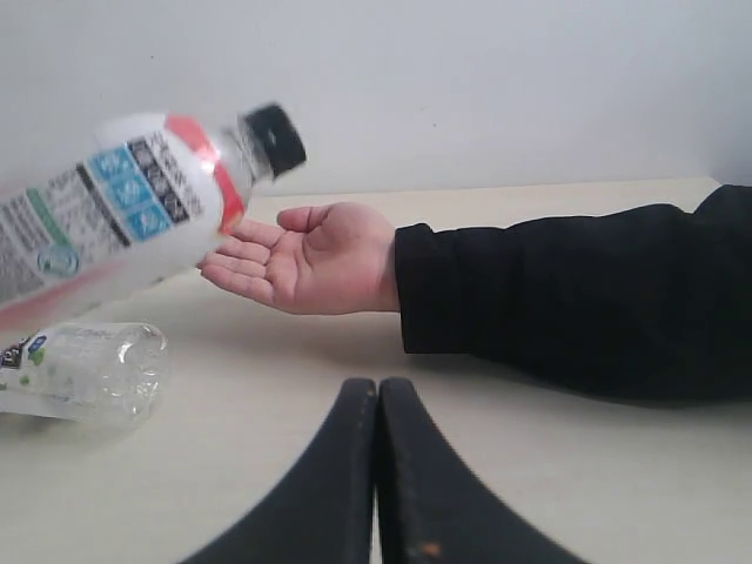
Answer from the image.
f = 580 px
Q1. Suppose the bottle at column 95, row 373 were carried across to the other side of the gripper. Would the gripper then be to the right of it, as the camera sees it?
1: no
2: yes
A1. 1: no

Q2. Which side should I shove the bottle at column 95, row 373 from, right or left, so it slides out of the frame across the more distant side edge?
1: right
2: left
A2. 2: left

